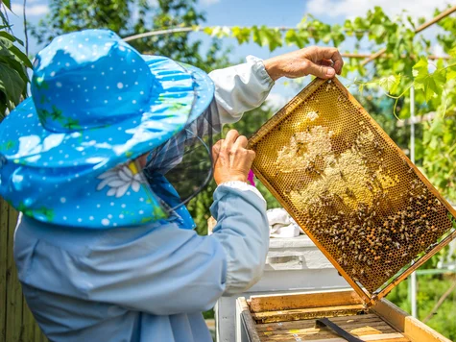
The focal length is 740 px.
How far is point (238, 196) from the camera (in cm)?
134.1
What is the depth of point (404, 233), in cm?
155.6
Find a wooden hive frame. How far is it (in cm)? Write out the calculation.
Position in the image: (395, 149)
Opposite edges: (285, 107), (416, 268)
Size in pixels = sqrt((416 - 285)**2 + (268 - 107)**2) = 208 px
True size ~ 43.5 cm
Distance = focal length * true size / size in pixels = 740 * 43.5 / 208 = 154.8 cm
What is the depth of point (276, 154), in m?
1.568
